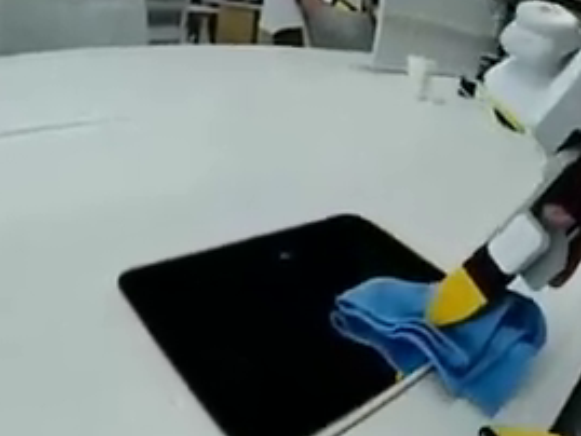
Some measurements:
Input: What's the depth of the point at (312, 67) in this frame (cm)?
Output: It's roughly 118.8 centimetres from the lens.
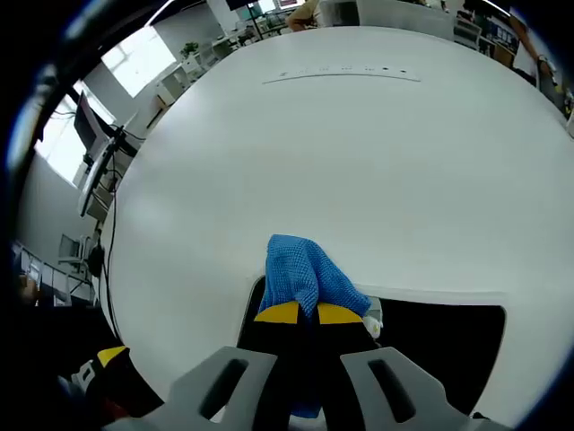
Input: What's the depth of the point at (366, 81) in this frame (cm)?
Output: It's roughly 22.4 centimetres from the lens.
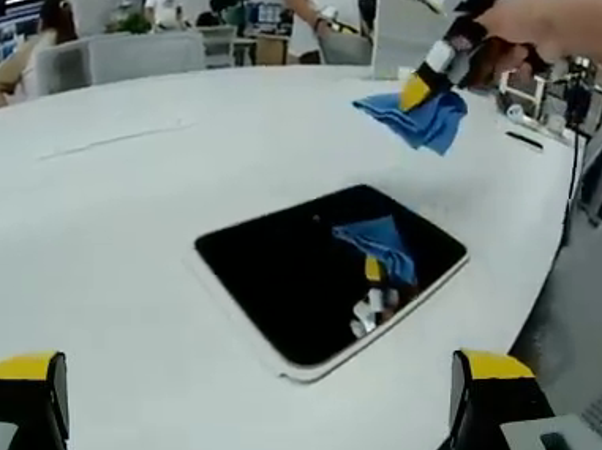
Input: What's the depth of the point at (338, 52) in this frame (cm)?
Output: It's roughly 153.2 centimetres from the lens.
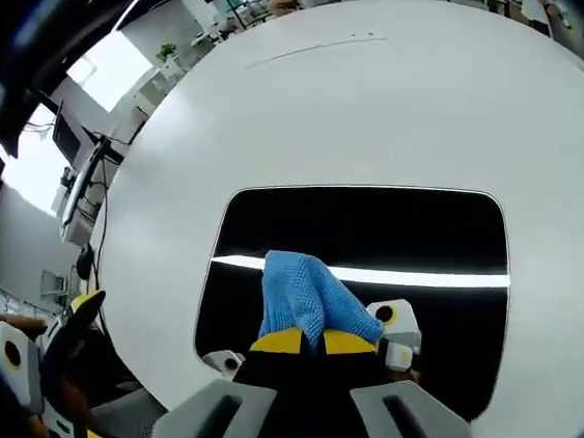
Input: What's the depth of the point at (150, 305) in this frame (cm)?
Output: It's roughly 19.9 centimetres from the lens.
